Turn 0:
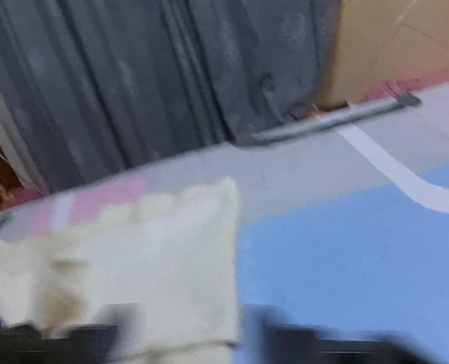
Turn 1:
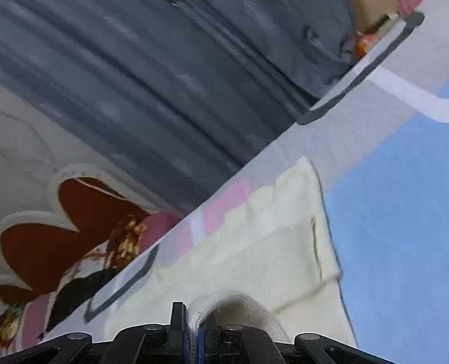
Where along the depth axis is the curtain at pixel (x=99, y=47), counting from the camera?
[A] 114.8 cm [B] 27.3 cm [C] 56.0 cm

[A] 114.8 cm

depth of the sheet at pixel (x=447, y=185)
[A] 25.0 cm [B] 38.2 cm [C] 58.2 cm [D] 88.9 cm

[A] 25.0 cm

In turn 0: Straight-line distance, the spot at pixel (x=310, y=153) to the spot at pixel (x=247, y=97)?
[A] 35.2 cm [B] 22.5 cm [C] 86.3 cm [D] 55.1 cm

[C] 86.3 cm

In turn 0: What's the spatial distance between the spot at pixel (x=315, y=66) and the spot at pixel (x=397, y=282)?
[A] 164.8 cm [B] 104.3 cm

[B] 104.3 cm

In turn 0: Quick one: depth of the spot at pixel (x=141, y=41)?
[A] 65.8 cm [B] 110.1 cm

[B] 110.1 cm

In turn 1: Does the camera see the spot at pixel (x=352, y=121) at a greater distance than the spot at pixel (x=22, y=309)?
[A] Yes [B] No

[B] No

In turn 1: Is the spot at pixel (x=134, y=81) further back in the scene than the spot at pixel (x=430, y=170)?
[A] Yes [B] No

[A] Yes

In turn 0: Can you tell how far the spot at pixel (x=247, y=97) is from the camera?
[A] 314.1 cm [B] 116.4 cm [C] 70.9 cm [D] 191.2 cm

[B] 116.4 cm

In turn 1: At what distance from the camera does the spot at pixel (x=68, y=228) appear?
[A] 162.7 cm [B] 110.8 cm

[A] 162.7 cm

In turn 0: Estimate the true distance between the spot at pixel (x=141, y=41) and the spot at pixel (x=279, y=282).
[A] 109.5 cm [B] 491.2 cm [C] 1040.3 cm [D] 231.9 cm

[A] 109.5 cm

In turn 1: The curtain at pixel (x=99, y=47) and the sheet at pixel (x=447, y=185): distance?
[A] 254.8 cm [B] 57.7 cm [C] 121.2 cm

[C] 121.2 cm

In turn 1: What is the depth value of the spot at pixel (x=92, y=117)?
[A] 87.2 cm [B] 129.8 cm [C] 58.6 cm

[B] 129.8 cm

